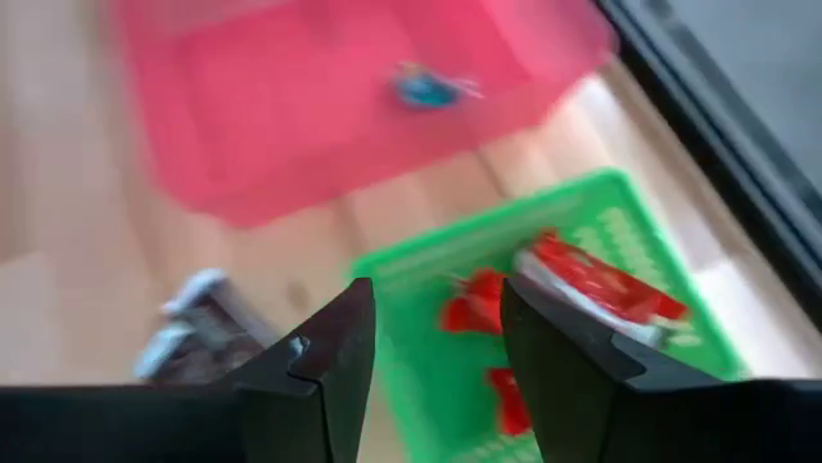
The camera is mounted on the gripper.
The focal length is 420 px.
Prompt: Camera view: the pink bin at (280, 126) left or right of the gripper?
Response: It's left for the pink bin at (280, 126).

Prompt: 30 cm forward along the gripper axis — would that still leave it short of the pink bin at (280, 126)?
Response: Nope

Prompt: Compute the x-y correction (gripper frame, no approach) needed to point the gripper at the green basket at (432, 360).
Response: It's 0.2 cm to the right and 9.3 cm down in the gripper's frame.

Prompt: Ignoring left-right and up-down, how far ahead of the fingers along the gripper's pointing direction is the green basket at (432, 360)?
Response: It's 9.4 cm.

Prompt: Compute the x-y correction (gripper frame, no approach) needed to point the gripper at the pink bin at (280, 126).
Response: The alignment correction needed for the pink bin at (280, 126) in the end effector's frame is 9.6 cm to the left and 2.1 cm up.

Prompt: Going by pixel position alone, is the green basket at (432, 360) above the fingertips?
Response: Nope.

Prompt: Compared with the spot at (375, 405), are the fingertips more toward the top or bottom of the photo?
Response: The fingertips are nearer the top of the photo than the spot at (375, 405).

